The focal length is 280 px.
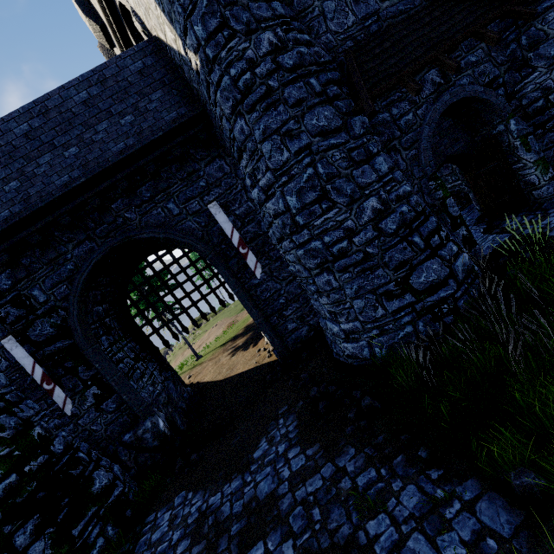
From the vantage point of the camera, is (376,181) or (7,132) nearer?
(376,181)

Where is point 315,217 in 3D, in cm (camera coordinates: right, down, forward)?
(86, -132, 617)

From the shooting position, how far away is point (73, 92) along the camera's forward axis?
26.7 ft

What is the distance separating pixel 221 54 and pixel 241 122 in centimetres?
139

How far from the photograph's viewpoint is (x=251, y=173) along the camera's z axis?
7082 mm

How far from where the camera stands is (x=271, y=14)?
597 centimetres

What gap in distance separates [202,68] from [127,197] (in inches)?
178

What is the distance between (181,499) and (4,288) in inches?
315

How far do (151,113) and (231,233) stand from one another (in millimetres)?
4414

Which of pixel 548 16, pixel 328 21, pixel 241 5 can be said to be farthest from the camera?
pixel 548 16

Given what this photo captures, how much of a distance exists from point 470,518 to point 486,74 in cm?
1024

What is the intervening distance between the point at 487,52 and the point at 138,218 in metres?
11.4

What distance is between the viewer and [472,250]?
25.1 feet

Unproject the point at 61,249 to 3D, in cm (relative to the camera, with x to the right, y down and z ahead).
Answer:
(-675, -86, 870)

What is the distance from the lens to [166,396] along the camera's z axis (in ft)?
36.4

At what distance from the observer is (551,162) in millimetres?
8258

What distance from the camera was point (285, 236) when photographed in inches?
274

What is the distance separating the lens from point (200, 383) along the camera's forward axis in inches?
567

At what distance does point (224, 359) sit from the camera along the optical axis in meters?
15.6

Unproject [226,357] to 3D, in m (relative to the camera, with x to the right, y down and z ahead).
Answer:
(-2.86, 4.58, 15.66)

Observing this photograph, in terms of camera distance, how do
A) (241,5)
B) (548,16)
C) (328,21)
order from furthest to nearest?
(548,16) → (328,21) → (241,5)

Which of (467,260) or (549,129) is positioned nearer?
(467,260)

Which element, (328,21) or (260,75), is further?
(328,21)
